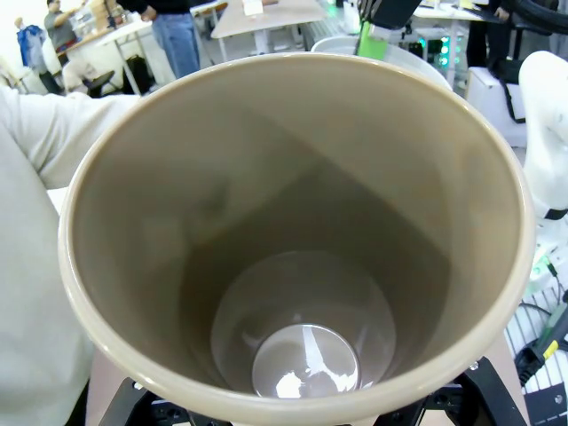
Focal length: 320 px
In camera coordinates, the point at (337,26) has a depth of 161 cm.
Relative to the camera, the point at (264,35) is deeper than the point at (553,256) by 107 cm.
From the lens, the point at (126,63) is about 276 cm away.
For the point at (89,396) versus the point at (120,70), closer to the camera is the point at (89,396).
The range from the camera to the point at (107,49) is 284 cm.
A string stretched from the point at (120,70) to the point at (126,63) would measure 39 cm.
